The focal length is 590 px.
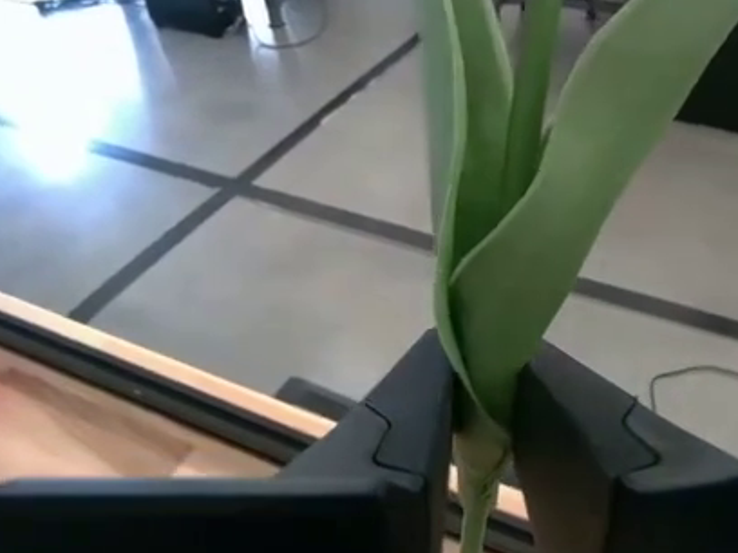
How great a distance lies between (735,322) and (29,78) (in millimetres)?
3116

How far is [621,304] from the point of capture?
158.1cm

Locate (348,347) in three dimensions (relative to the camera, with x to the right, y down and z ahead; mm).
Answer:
(-48, 183, 1544)

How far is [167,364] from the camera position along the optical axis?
1.464 ft

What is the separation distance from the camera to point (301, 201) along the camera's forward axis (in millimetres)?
2022

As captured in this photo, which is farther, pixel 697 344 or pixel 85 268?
pixel 85 268

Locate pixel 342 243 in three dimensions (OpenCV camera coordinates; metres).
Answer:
(-0.075, -0.105, 1.845)

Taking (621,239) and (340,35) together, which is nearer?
(621,239)

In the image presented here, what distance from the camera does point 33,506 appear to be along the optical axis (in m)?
0.036

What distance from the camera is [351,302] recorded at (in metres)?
1.658

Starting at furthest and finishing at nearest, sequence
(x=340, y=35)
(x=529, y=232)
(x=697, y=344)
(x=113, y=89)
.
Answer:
(x=340, y=35), (x=113, y=89), (x=697, y=344), (x=529, y=232)

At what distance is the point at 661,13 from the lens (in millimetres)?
69

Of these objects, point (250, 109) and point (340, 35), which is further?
point (340, 35)

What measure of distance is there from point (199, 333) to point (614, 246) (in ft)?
4.048

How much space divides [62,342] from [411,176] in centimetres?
171.6

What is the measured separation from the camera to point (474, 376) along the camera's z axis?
95 millimetres

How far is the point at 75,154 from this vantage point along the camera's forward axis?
2364 millimetres

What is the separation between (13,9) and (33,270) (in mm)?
2520

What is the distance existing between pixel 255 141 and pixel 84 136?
2.318 ft

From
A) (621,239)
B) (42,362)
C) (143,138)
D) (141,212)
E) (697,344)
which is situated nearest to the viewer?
(42,362)

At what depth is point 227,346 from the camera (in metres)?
1.581

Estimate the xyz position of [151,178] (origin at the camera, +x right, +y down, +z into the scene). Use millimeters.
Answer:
(-774, -357, 2207)

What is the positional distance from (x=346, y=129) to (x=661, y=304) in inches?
54.10
